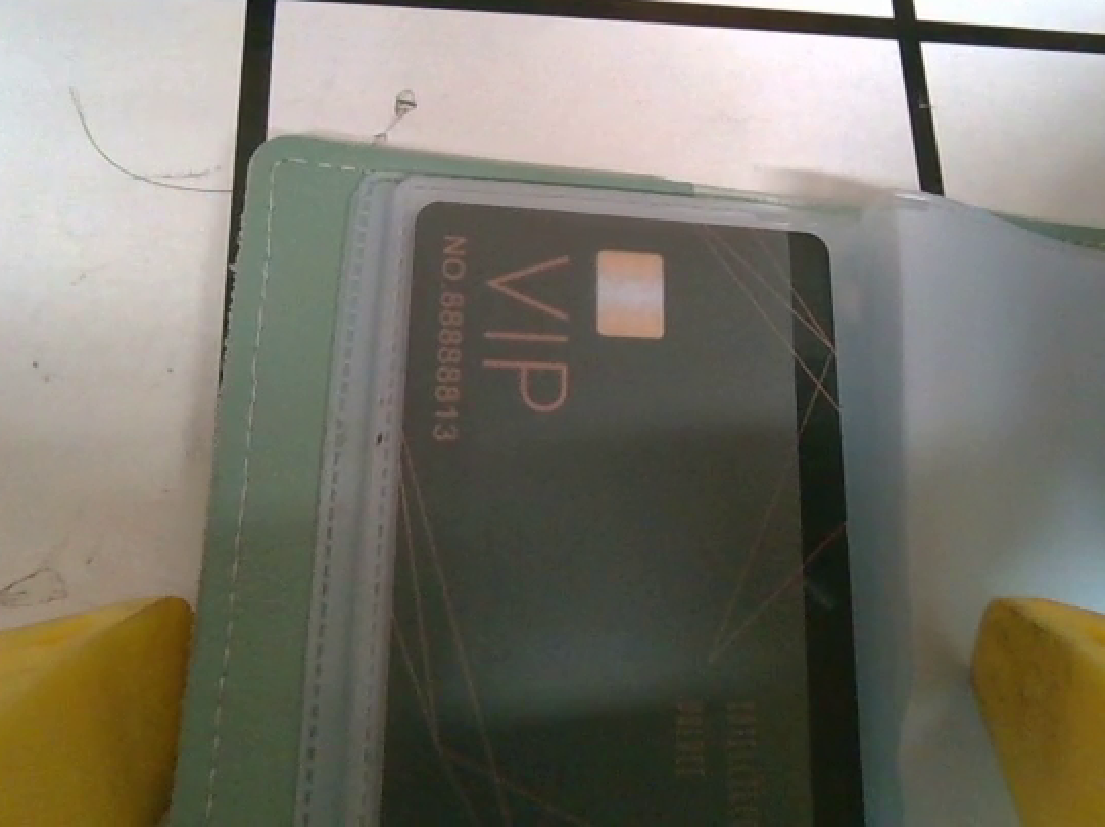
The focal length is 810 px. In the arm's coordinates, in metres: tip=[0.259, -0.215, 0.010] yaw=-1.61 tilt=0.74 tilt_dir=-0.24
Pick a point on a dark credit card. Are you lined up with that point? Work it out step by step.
Dark credit card: pixel (621, 652)
Where the gripper would land if it went straight down: (582, 635)
Gap right in the image ~ 0.004 m
Gap up in the image ~ -0.002 m
Image right, in the arm's axes = (cos(yaw), sin(yaw)) = (cos(-1.61), sin(-1.61)) = (-0.039, -0.999)
Image up, in the arm's axes = (-sin(yaw), cos(yaw)) = (0.999, -0.039)
Move = gap right * image right + gap up * image up = 0.004 * (-0.039, -0.999) + (-0.002) * (0.999, -0.039) = (-0.002, -0.004) m
Target = tip + move = (0.259, -0.215) + (-0.002, -0.004) = (0.257, -0.219) m
Length of the move = sqrt((-0.002)**2 + (-0.004)**2) = 0.004 m
Lined up (within 0.02 m)? 0.004 < 0.02, so yes
